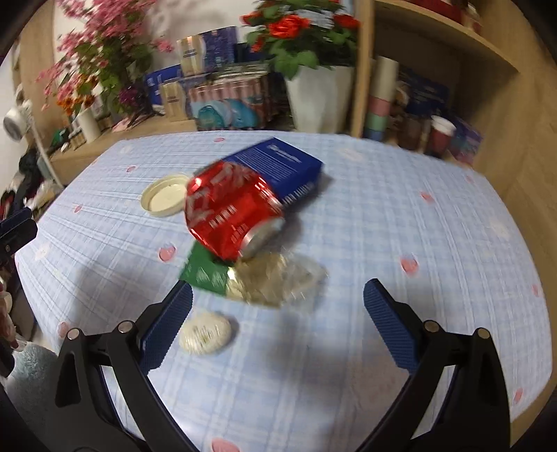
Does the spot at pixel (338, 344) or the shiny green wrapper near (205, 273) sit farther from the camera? the shiny green wrapper near (205, 273)
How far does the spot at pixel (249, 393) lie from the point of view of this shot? 13.8 cm
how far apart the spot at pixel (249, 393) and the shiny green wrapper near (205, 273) 12.5 cm
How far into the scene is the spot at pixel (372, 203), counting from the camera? 29.5 cm
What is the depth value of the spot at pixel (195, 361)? 15.7 cm
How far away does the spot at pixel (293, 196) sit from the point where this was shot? 26.3 cm
